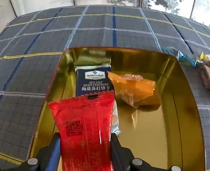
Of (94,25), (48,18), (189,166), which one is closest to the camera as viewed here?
(189,166)

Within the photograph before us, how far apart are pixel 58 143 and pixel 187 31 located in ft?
1.649

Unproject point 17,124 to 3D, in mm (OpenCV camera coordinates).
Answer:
(-132, 58, 163)

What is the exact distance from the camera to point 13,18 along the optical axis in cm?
84.5

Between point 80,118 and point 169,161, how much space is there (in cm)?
13.2

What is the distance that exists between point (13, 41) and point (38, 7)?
75.3 centimetres

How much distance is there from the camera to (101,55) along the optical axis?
20.9 cm

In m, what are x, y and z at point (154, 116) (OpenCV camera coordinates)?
(0.074, 0.042, 0.181)

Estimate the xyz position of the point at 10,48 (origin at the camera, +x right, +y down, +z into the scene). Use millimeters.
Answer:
(-260, -114, 298)

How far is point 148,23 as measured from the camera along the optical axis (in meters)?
0.374

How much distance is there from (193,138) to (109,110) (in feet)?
0.376

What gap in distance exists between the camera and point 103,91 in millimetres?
181

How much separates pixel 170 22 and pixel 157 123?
39.8 cm

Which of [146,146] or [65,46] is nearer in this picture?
[146,146]

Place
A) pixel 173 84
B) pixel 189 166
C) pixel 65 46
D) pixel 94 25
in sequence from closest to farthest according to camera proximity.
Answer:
pixel 189 166 → pixel 173 84 → pixel 65 46 → pixel 94 25

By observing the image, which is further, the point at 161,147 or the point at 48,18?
the point at 48,18

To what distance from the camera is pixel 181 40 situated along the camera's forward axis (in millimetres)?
325

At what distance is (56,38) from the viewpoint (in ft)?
1.014

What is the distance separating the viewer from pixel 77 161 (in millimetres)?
93

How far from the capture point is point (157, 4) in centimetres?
82.7

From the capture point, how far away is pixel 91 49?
7.85 inches

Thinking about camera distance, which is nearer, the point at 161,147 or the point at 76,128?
the point at 76,128

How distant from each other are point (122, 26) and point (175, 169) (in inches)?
13.95
